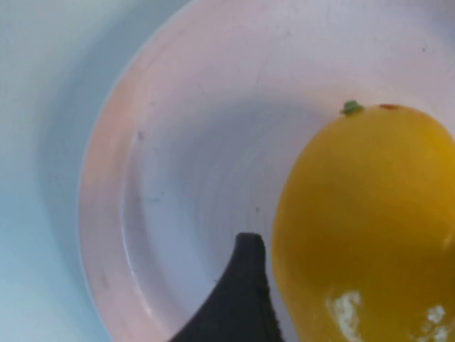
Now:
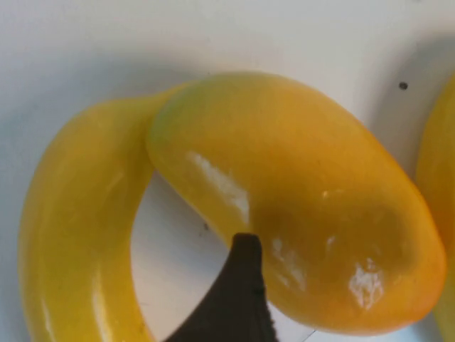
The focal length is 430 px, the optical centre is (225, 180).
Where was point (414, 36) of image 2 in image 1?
out of view
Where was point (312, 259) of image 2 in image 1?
out of view
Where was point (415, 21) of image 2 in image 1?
out of view
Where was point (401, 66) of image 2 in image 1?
out of view
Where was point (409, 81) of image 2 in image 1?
out of view
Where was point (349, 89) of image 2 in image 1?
out of view
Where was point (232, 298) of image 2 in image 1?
on the gripper
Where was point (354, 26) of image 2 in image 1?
out of view
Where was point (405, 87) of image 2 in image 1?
out of view
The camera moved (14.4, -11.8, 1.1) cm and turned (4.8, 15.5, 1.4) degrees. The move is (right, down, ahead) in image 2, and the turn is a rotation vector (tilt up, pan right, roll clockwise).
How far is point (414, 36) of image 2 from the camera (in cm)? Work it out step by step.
Same point in image 1: out of view, so can't triangulate
Depth ~ 19.0 cm
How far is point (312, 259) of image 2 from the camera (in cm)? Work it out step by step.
Same point in image 1: out of view, so can't triangulate
Depth ~ 13.2 cm
